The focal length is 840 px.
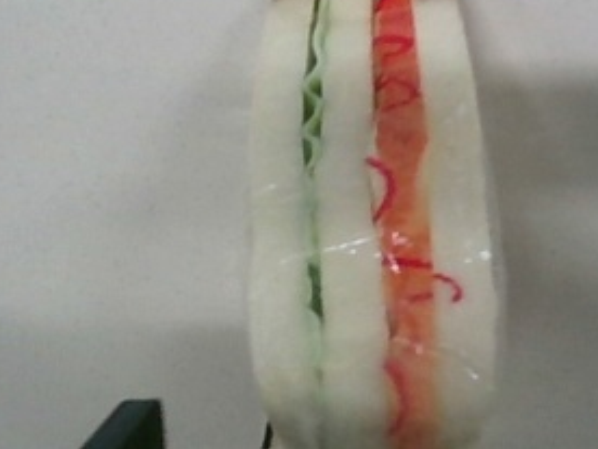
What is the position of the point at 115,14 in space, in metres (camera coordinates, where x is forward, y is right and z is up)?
(0.223, -0.046, 0.054)

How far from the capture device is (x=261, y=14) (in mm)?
217

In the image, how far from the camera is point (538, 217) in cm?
22.2

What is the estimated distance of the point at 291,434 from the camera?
15.0 cm

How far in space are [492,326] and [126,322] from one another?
13.4 centimetres

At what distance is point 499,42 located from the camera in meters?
0.209

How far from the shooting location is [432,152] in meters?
0.156

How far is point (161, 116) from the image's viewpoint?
0.755 feet

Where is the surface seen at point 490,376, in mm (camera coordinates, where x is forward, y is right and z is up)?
(145, 33, -26)

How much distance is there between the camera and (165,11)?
0.221m

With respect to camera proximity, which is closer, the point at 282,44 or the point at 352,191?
the point at 352,191

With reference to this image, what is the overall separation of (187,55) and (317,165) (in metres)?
0.078

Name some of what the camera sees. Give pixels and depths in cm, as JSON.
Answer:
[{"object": "sandwich", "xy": [375, 315], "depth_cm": 14.7}]

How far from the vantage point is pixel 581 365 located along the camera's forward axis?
0.767 feet

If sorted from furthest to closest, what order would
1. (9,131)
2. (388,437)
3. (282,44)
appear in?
(9,131), (282,44), (388,437)

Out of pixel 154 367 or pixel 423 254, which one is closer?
pixel 423 254

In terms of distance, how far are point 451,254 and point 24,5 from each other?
13.9cm

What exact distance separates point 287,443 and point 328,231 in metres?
0.037
